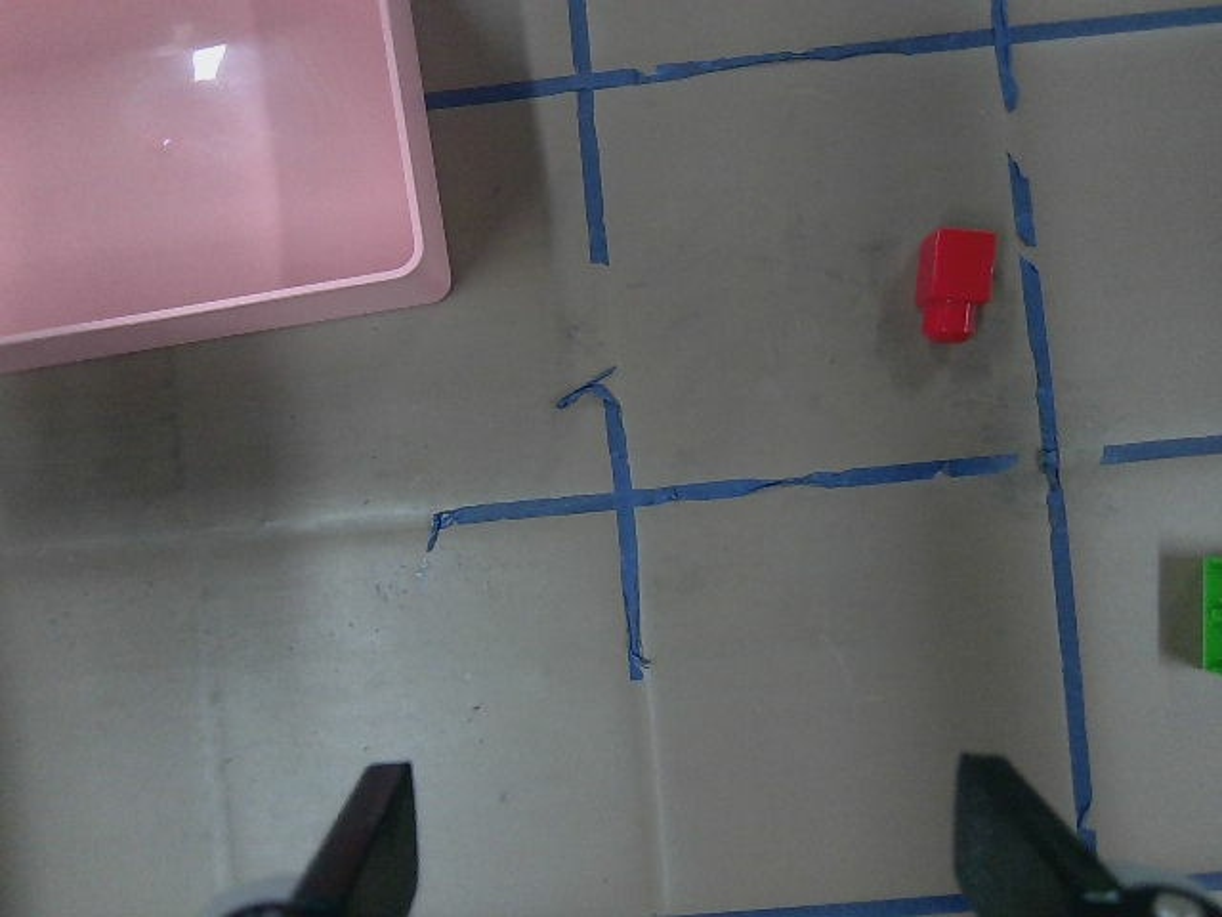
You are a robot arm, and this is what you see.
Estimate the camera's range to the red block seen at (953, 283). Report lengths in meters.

About 0.464 meters.

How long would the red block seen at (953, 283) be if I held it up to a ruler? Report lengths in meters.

Roughly 0.059 meters.

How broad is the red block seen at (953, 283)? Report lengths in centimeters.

About 3.7 centimeters, judging by the image.

